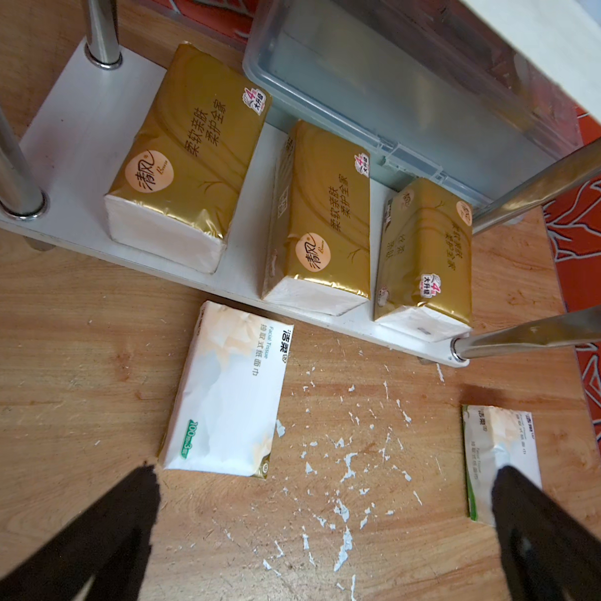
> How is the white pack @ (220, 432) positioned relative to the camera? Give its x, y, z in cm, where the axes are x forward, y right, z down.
(28.3, -8.4, 11.2)
